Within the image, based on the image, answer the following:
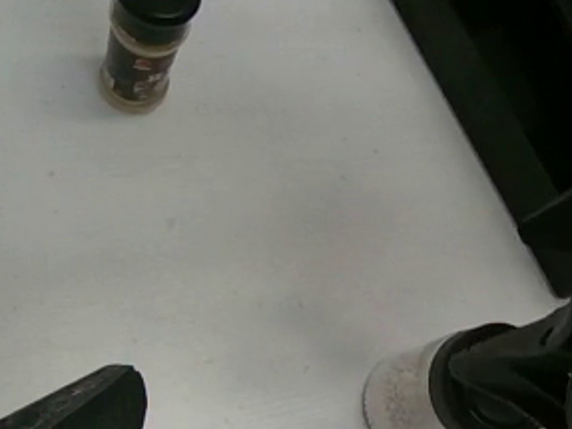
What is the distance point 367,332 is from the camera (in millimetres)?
481

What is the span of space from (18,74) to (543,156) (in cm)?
35.0

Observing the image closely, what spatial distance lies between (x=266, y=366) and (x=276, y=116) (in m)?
0.160

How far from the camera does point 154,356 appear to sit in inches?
17.29

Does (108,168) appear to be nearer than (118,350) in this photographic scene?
No

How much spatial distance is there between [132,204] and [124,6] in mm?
119

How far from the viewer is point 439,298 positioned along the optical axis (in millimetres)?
504

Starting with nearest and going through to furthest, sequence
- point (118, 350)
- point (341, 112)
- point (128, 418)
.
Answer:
point (128, 418), point (118, 350), point (341, 112)

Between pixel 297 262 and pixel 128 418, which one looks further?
pixel 297 262

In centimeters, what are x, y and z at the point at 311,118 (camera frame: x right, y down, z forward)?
(1.8, -6.1, 51.8)

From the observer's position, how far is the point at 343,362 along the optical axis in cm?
47.0

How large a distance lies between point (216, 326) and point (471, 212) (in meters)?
0.196

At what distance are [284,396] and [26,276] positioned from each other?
6.10 inches

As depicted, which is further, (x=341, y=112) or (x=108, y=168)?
(x=341, y=112)

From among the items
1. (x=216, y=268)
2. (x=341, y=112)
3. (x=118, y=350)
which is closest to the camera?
(x=118, y=350)

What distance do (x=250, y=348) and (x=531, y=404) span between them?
198 millimetres

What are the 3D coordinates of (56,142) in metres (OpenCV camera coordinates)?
(-0.127, -0.039, 0.463)

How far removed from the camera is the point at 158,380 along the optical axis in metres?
0.436

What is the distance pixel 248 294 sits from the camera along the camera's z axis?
1.532 feet

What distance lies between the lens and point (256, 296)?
18.41 inches

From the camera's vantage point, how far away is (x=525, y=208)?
52.4 cm

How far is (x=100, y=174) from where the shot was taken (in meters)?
0.464

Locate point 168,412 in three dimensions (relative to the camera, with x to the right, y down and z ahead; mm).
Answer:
(-64, 109, 431)
